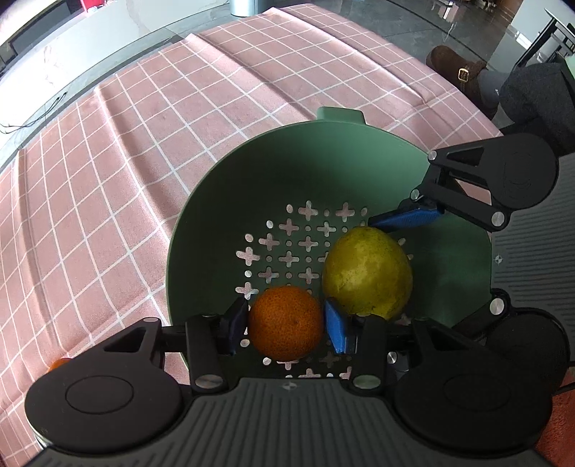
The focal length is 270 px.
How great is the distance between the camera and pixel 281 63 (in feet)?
0.98

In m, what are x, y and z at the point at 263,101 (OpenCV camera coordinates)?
(-0.028, -0.153, 0.268)

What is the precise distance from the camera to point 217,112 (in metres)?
0.26

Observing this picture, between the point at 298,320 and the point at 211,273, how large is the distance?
6.3cm

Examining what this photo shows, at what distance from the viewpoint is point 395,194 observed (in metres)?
0.19

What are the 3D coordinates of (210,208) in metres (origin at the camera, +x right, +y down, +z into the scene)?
(-0.046, -0.018, 0.153)

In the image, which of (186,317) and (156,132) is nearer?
(186,317)

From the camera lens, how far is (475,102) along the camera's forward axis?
0.48m

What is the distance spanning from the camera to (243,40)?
319mm

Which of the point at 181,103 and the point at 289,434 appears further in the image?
the point at 181,103

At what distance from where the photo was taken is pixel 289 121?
0.26 metres

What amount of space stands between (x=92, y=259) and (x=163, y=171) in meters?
0.11

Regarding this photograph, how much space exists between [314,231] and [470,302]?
0.442 ft

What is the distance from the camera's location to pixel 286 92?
277mm

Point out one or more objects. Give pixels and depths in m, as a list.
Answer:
- pink checked cloth [108,162]: 0.237 m
- orange [286,325]: 0.137 m
- green colander [230,201]: 0.168 m

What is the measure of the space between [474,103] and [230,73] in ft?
1.92

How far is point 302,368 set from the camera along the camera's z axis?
0.18 meters

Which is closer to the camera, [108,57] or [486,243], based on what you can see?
[486,243]
